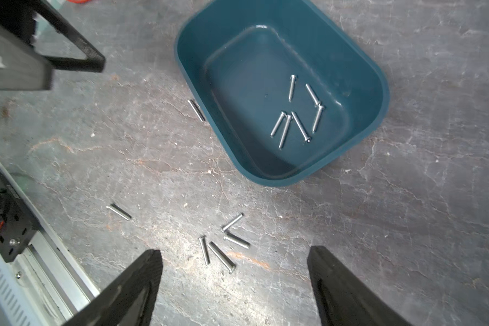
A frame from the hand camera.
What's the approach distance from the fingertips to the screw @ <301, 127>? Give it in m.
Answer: Close to 0.171 metres.
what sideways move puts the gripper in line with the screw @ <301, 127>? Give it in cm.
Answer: Approximately 8.6 centimetres to the right.
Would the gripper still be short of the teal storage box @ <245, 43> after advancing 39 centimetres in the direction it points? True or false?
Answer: False.
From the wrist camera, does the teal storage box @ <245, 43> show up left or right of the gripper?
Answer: Right, I think.
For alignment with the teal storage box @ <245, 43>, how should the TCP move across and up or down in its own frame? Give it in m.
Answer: Go 0.014 metres to the right and 0.111 metres up.
